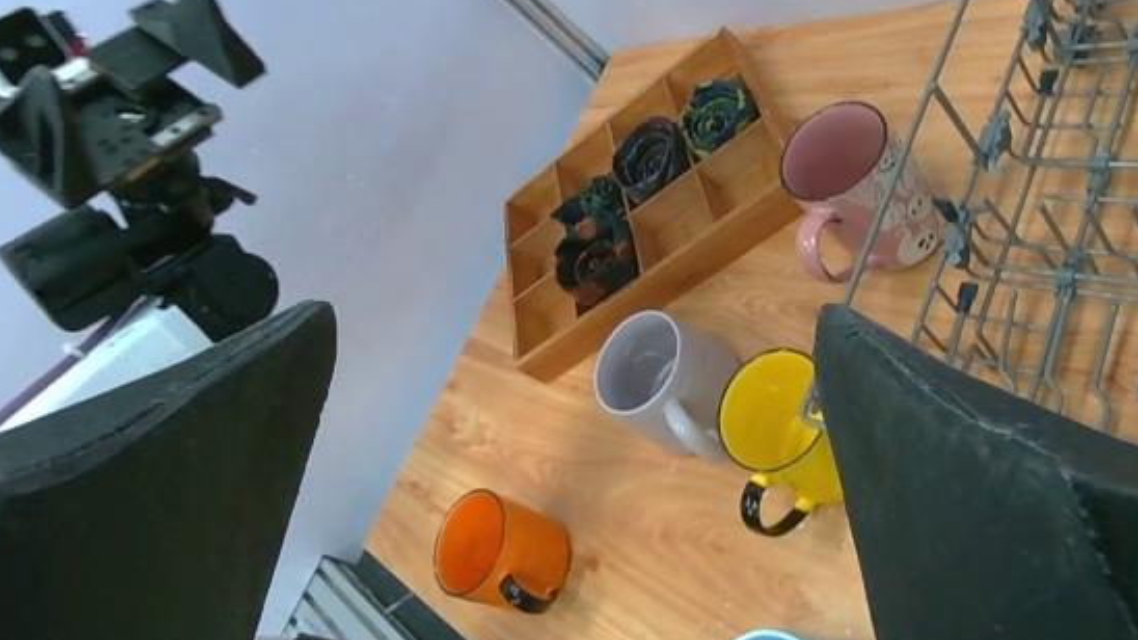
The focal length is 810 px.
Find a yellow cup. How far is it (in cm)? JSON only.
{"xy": [767, 435], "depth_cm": 57.9}
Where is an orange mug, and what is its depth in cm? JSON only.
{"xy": [499, 553], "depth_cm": 69.5}
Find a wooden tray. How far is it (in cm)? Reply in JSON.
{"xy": [729, 202], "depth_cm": 80.1}
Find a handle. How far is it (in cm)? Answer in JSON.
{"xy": [688, 431], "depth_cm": 60.3}
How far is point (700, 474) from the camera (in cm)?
66.5
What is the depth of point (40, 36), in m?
0.508
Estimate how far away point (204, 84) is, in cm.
84.6
